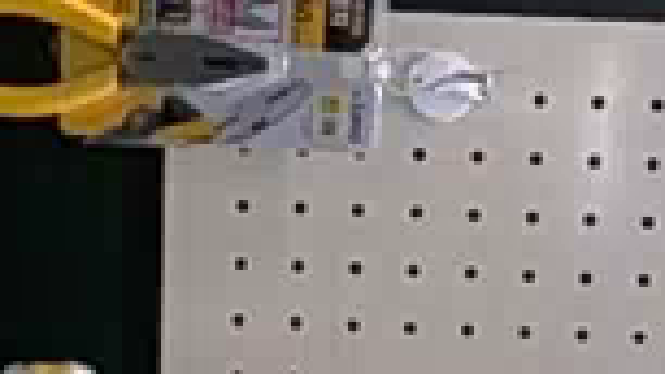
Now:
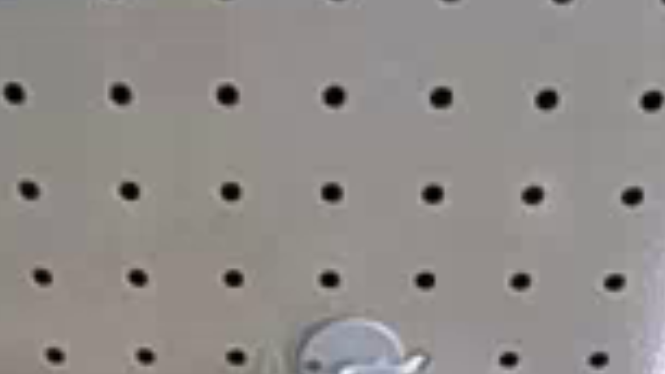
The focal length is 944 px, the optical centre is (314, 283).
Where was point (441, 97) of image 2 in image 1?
[471, 273]
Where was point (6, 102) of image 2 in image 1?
[235, 268]
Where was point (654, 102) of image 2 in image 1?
[588, 280]
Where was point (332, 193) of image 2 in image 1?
[410, 328]
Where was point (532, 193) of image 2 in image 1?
[524, 331]
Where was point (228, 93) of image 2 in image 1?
[356, 267]
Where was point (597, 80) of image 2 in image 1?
[555, 265]
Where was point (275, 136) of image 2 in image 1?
[379, 294]
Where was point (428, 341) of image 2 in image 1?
out of view
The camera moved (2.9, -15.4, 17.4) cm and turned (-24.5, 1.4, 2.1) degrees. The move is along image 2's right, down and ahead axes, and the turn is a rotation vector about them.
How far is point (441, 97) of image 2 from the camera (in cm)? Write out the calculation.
In image 1: (471, 273)
Lens distortion: small
Corrected for the turn = (471, 273) rotated by (24.5, -1.4, -2.1) degrees = (454, -165)
Parallax in y = -165 − 97 = -262 px
Pixels from centre = -165 − 283 = -448 px
Depth = (focal length × move down − pixels from centre × move ahead) ÷ parallax = (944 × (-15.4) − (-448) × 17.4) ÷ (-262) = (-14537.6 − (-7795.2)) ÷ (-262) = -6742.4 ÷ (-262) = 25.7 cm
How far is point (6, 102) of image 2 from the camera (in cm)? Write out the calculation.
In image 1: (235, 268)
Lens distortion: small
Corrected for the turn = (235, 268) rotated by (24.5, -1.4, -2.1) degrees = (193, -162)
Parallax in y = -162 − 102 = -264 px
Pixels from centre = -162 − 283 = -445 px
Depth = (focal length × move down − pixels from centre × move ahead) ÷ parallax = (944 × (-15.4) − (-445) × 17.4) ÷ (-264) = (-14537.6 − (-7743)) ÷ (-264) = -6794.6 ÷ (-264) = 25.7 cm
